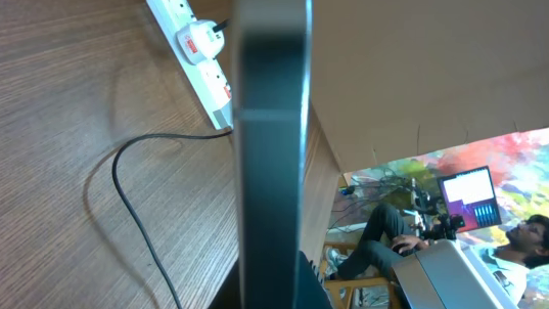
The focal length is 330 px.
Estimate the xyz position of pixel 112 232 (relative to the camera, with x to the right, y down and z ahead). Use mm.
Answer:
(-156, 75, 318)

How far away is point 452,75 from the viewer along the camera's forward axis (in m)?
0.73

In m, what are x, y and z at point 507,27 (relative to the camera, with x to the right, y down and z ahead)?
(0.467, -0.256, 0.655)

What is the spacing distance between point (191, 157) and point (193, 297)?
17.1 cm

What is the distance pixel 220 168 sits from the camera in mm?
485

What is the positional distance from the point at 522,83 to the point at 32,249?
0.88 meters

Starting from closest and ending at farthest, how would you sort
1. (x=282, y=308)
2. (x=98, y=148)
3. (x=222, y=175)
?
1. (x=282, y=308)
2. (x=98, y=148)
3. (x=222, y=175)

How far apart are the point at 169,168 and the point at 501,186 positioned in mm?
2693

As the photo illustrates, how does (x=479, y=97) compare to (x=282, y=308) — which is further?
(x=479, y=97)

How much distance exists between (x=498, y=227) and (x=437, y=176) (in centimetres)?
52.2

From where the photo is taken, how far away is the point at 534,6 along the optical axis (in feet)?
2.05

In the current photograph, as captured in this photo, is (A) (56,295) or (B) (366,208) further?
(B) (366,208)

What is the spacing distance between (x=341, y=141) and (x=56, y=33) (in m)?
0.73

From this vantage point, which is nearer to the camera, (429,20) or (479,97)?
(429,20)

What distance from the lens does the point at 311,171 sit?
2.566ft

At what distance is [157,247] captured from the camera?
0.36 metres

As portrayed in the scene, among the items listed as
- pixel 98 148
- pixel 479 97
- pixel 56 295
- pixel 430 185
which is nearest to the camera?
pixel 56 295

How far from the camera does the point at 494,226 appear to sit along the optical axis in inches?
91.32

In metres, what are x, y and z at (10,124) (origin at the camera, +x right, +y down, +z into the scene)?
(-0.212, -0.024, 0.262)

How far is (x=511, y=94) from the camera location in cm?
71.8

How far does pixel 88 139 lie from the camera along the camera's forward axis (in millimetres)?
318

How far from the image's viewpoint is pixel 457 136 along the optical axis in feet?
2.64

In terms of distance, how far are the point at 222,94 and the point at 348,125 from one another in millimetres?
478
